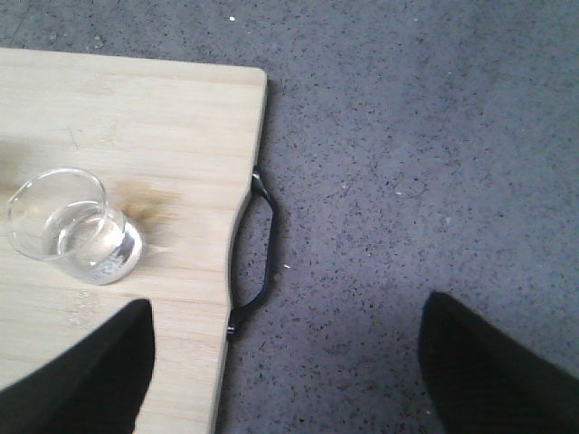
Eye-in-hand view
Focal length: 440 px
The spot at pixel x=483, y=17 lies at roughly 37.3 cm from the camera.
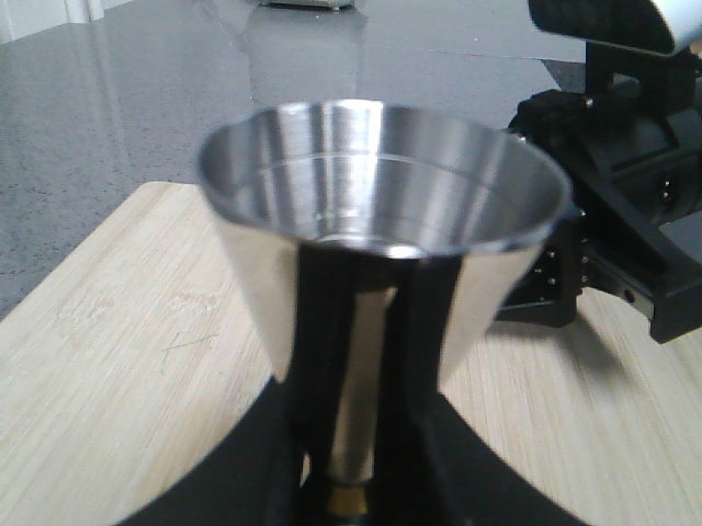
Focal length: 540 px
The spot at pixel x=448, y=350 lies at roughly 6.3 cm from the camera.
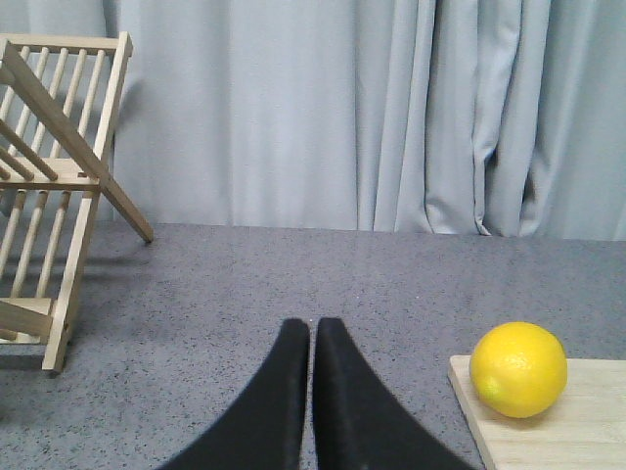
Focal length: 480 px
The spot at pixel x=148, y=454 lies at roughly 35.2 cm from the camera.
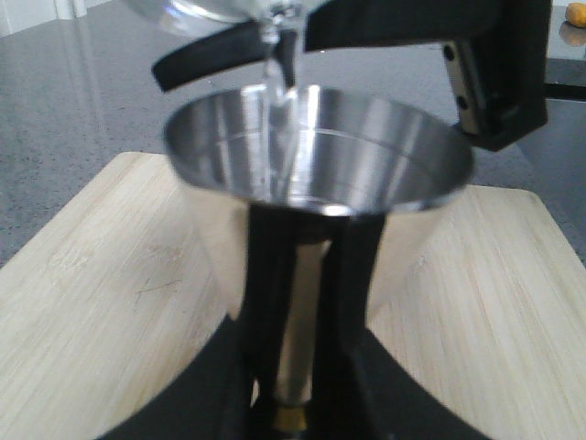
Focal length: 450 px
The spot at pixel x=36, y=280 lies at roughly 20.2 cm from the camera.
